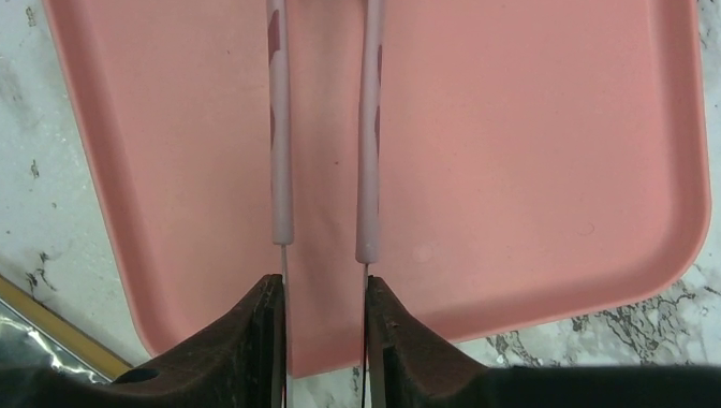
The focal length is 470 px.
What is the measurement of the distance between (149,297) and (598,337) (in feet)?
0.602

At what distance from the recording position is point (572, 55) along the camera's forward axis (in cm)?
18.0

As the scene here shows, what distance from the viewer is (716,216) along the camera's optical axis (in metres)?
0.197

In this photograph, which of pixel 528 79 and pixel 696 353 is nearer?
pixel 528 79

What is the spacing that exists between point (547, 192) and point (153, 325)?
0.527 ft

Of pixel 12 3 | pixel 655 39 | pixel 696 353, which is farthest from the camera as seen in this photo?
pixel 696 353

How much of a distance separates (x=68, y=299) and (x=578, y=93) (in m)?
0.212

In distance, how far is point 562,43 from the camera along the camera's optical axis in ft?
0.588

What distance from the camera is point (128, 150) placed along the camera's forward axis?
0.168 metres

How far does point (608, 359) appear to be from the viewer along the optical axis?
0.199 m

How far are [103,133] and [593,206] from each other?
0.617 feet

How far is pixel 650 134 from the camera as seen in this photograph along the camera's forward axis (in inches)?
7.34

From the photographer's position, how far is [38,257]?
17.1 cm

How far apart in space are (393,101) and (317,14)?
41 mm

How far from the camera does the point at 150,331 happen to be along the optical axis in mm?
170

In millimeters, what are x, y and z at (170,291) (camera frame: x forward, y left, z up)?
(175, 73, -34)

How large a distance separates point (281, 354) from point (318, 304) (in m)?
0.066

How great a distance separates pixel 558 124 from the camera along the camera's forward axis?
0.183 meters

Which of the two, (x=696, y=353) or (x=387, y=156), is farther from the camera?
(x=696, y=353)

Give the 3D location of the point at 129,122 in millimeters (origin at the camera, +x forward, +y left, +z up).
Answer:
(168, 85, 30)

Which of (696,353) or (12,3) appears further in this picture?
(696,353)

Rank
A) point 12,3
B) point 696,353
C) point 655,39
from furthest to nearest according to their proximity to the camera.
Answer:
point 696,353 > point 655,39 > point 12,3

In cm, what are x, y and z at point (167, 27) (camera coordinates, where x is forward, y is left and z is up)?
(16.5, 6.9, 6.3)
